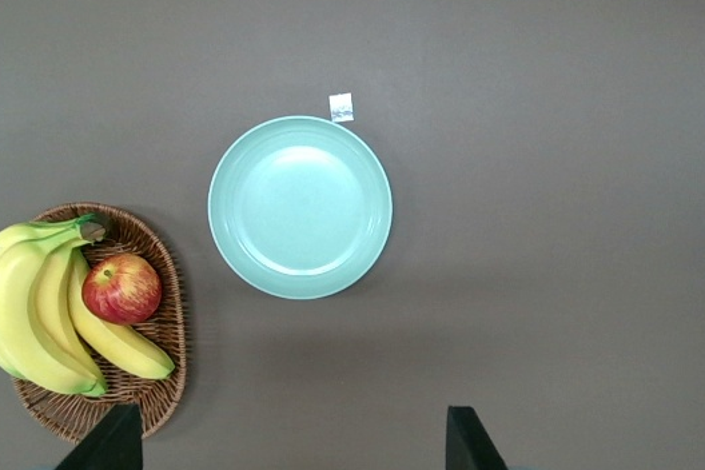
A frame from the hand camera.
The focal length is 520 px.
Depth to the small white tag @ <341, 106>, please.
56.4 cm

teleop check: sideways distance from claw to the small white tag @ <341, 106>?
right: 2.3 cm

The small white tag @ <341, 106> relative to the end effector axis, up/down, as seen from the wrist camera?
up: 15.1 cm

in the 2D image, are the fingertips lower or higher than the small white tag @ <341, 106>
lower

